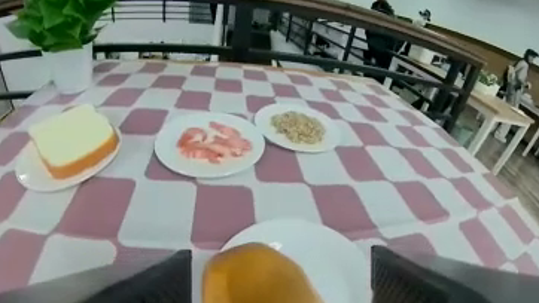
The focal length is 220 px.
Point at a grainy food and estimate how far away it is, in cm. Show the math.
Position in the image: (298, 128)
Edges: (271, 119), (323, 136)
Span in the image = sqrt((323 - 271)^2 + (136 - 119)^2) = 55 px
Physical span: about 9.6 cm
Distance = focal length * physical span / span in the image = 220 * 9.6 / 55 = 38.4 cm
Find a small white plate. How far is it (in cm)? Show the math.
Position in the image: (268, 112)
Edges: (255, 117), (339, 138)
Span in the image = sqrt((339 - 255)^2 + (138 - 117)^2) = 87 px
Physical span: about 15.3 cm
Distance = focal length * physical span / span in the image = 220 * 15.3 / 87 = 38.7 cm
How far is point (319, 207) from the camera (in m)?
0.262
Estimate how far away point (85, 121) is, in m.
0.261
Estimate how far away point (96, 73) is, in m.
0.462
